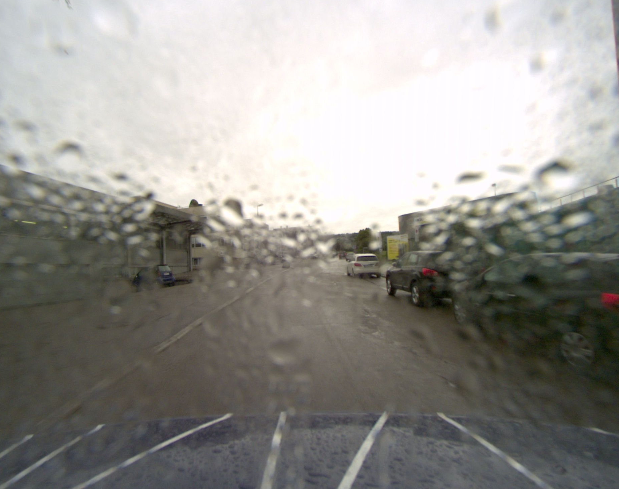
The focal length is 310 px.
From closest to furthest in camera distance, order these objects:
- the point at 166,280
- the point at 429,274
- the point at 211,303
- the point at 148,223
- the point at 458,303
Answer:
1. the point at 458,303
2. the point at 429,274
3. the point at 211,303
4. the point at 166,280
5. the point at 148,223

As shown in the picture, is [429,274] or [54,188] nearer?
[429,274]

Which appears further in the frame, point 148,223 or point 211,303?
point 148,223

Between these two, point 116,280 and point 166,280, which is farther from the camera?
point 116,280

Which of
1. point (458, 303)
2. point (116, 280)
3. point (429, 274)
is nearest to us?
point (458, 303)

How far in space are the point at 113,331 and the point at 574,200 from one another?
23901mm

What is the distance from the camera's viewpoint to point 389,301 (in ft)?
33.6

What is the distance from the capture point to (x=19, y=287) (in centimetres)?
1604

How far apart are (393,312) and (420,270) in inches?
55.8

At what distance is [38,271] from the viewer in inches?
676

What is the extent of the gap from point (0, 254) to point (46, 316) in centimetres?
1117

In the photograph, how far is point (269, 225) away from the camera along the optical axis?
70344mm

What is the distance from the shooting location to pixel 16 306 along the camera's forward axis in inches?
622

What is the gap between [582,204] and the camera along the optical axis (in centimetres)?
1755

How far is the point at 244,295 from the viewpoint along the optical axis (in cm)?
1238

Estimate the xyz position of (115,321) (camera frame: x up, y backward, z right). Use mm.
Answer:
(-2036, -7545, -5152)

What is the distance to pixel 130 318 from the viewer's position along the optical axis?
26.2ft

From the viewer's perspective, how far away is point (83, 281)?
65.9 ft

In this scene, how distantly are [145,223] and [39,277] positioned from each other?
9.99 m

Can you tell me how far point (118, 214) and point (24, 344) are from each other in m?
20.4

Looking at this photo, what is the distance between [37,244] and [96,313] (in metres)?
13.2

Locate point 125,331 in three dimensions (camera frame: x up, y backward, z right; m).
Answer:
(-1.96, -6.45, -4.18)

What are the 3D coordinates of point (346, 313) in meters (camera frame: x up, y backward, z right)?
(-1.89, -8.32, 0.94)
